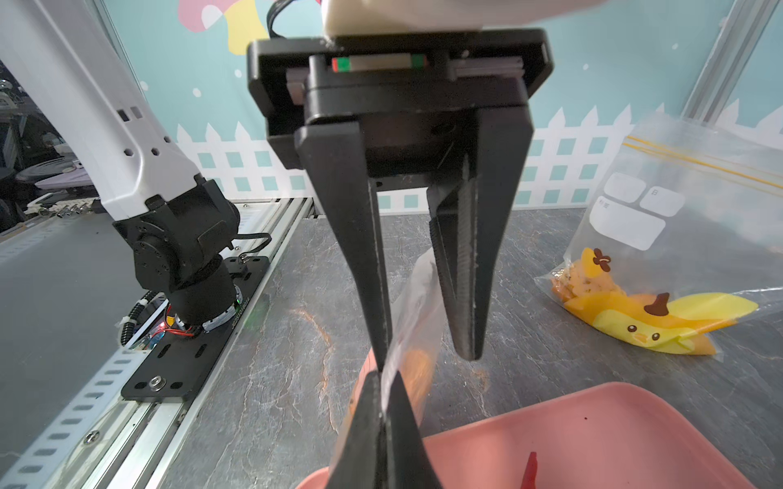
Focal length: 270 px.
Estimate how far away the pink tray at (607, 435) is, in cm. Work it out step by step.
Physical span ≈ 19.7 cm
Edges: (432, 435), (702, 435)
Span in the image = 702 − 432 = 270 px
Depth = focal length × physical span ÷ span in the image = 270 × 19.7 ÷ 270 = 19.7 cm
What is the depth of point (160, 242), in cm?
23.6
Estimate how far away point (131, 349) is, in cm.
29.9
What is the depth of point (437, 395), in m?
0.24
